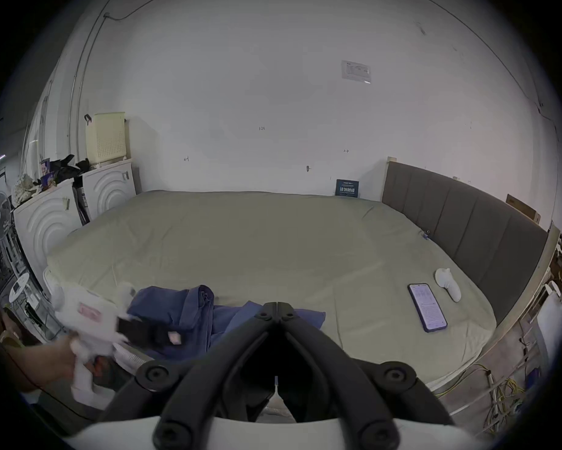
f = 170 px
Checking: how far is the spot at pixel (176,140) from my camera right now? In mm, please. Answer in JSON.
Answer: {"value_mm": 1154}
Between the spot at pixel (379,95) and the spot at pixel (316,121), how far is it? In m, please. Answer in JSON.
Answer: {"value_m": 0.537}
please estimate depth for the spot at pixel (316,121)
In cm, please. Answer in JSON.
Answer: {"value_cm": 104.6}
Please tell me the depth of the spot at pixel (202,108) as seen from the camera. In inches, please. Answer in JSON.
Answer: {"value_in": 41.1}
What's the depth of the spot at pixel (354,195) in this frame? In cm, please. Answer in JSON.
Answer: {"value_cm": 123.7}
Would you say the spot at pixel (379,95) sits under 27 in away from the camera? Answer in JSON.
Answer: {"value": false}
